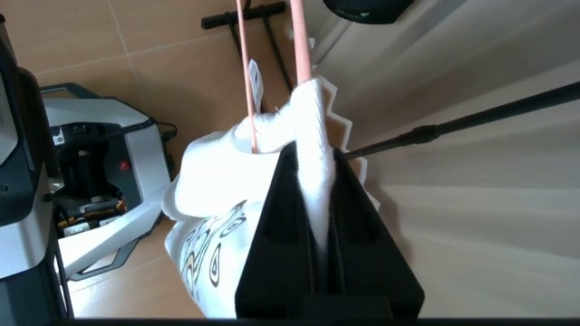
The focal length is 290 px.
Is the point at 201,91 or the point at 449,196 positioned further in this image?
the point at 201,91

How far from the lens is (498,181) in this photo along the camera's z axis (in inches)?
28.00

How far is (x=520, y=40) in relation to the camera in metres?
0.569

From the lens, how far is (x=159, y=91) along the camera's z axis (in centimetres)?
115.2

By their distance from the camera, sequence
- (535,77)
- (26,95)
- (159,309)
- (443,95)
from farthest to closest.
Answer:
(159,309) > (443,95) > (535,77) > (26,95)

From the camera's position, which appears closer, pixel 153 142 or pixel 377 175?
pixel 153 142

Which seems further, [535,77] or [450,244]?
[450,244]

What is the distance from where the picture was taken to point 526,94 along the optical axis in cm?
58.7

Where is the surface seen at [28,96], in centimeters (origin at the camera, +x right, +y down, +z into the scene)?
(-36.6, -9.6, 40.2)

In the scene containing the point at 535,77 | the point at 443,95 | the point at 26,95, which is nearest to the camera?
the point at 26,95

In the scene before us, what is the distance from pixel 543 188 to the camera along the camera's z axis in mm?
618

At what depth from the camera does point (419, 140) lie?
1.881 ft

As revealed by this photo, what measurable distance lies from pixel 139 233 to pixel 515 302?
3.587ft

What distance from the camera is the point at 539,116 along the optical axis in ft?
1.921

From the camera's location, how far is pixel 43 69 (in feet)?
3.416

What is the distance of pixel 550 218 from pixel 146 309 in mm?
1269

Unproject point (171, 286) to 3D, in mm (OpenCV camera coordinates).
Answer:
(-453, 471, 1116)

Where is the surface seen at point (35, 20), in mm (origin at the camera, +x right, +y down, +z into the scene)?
(-928, -529, 1048)

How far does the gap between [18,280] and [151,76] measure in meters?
1.025

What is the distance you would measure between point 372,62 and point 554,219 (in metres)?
0.682

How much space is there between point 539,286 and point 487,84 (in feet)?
1.637

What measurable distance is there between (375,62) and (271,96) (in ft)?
1.519

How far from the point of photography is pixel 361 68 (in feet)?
3.578
